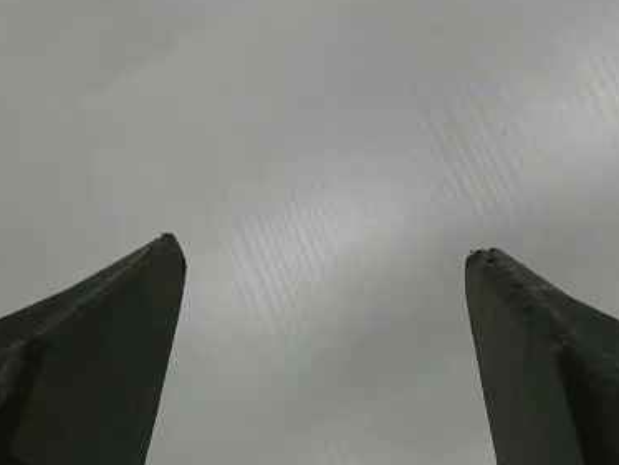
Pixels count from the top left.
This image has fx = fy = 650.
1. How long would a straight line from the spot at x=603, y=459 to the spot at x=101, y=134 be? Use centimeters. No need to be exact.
29 cm
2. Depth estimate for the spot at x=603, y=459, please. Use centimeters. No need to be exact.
8 cm
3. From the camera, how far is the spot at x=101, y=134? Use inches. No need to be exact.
13 in
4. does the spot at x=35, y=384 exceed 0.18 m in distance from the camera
no
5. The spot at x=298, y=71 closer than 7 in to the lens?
no
